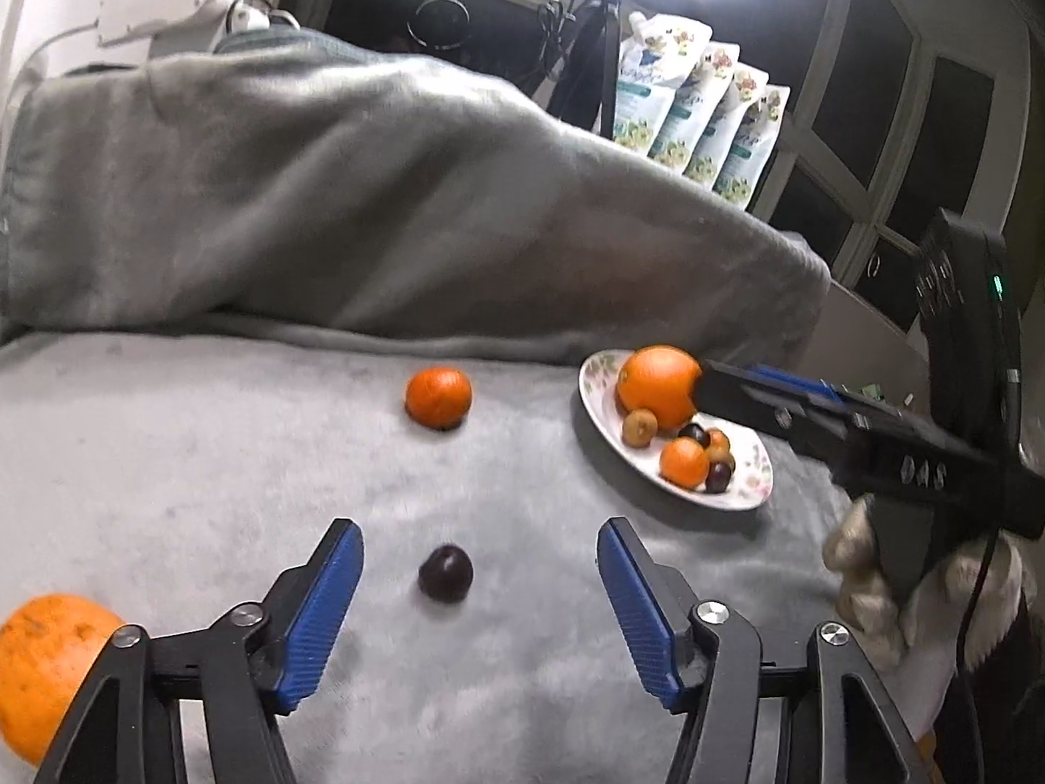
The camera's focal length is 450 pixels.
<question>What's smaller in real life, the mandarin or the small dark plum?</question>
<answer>the small dark plum</answer>
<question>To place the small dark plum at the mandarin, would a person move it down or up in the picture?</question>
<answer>up</answer>
